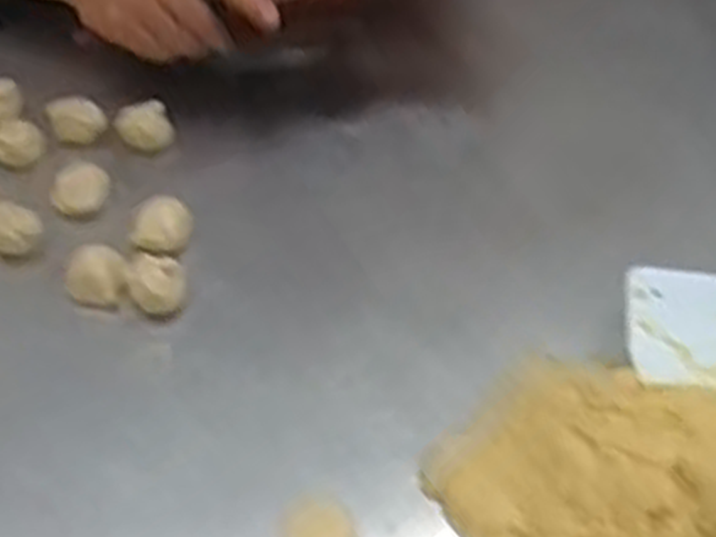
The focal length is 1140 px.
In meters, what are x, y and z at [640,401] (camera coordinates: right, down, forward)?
(0.147, 0.069, 0.585)

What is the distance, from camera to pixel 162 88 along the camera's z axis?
834mm

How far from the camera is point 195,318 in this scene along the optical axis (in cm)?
70.4

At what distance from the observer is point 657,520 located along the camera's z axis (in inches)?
21.28

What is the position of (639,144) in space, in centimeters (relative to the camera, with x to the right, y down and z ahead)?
(19.2, -8.5, 77.3)

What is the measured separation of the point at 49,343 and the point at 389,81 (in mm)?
322

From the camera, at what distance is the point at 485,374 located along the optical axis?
26.04 inches

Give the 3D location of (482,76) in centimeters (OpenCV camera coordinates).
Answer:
(9.4, -14.5, 86.5)

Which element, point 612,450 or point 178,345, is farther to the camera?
point 178,345

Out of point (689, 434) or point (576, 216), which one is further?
point (576, 216)

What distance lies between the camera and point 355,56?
0.845m

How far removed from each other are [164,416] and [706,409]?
30.2 centimetres

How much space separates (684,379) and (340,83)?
372 millimetres

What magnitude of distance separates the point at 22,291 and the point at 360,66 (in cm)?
29.5

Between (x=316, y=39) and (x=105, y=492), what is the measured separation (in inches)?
14.66

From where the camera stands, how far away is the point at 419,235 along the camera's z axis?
29.35 inches

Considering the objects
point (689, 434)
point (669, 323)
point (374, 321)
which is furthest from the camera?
point (374, 321)

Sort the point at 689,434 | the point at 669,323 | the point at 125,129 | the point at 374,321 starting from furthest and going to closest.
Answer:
the point at 125,129 → the point at 374,321 → the point at 669,323 → the point at 689,434

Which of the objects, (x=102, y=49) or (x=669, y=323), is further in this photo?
(x=102, y=49)

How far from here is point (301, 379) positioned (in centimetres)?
67.7

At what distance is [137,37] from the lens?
804mm

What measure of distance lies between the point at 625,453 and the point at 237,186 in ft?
1.111

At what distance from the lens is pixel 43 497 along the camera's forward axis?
625 mm
